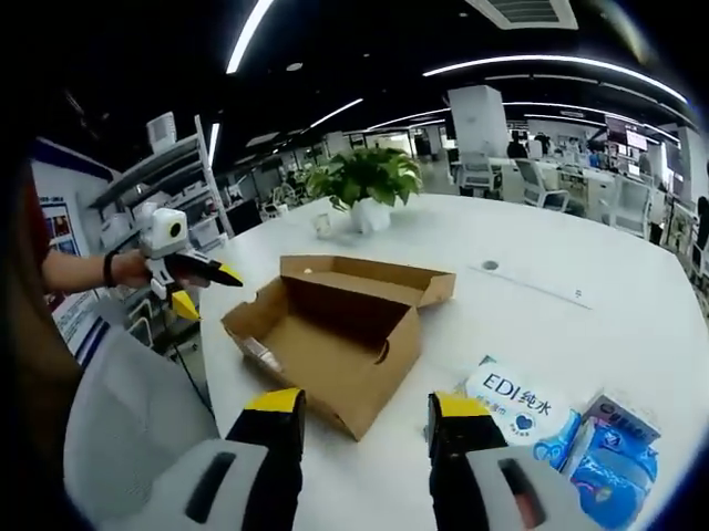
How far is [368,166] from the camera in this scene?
2.139 ft

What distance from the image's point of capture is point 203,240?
188.4cm

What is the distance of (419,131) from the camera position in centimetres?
501.7

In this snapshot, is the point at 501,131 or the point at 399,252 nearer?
the point at 399,252

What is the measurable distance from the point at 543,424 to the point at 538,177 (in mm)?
2447

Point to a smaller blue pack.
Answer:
[615, 470]

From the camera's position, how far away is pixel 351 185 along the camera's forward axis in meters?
0.636

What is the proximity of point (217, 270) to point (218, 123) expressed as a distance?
466.1 cm

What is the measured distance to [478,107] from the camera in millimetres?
3612

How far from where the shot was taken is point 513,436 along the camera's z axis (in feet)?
0.426

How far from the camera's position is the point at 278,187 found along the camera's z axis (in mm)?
5250

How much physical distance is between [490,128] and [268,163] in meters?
5.443

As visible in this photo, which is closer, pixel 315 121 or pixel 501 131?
pixel 501 131

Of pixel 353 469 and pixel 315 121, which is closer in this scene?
pixel 353 469

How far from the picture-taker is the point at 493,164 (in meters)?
2.549

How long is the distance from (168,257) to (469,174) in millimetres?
3500

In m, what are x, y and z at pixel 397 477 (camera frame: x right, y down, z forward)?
(0.031, 0.195, 0.177)

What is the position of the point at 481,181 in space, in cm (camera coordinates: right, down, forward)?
(159.8, -144.0, 275.7)
